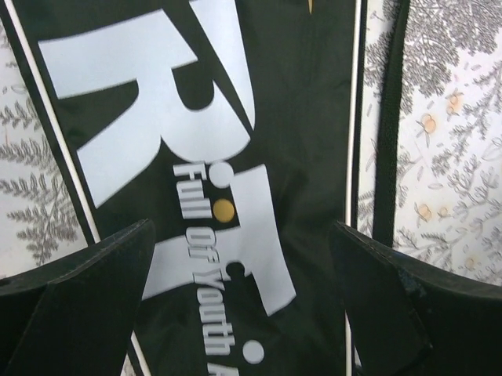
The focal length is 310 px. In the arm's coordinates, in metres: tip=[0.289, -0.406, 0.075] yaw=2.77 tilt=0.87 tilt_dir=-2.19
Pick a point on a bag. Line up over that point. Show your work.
Bag: pixel (194, 117)
Spot straight below the gripper: (224, 217)
Offset right in the image ≈ -0.019 m
Offset up in the image ≈ 0.059 m
Image right, in the arm's axes = (cos(yaw), sin(yaw)) = (cos(2.77), sin(2.77)) = (-0.932, 0.363)
Image up, in the arm's axes = (-sin(yaw), cos(yaw)) = (-0.363, -0.932)
Move = offset right × image right + offset up × image up = -0.019 × (-0.932, 0.363) + 0.059 × (-0.363, -0.932) = (-0.004, -0.062) m
New position = tip + move = (0.289, -0.406) + (-0.004, -0.062) = (0.285, -0.468) m
Distance to move = √((-0.004)² + (-0.062)²) = 0.062 m
Lined up before the move (within 0.02 m)? 0.062 ≥ 0.02, so no
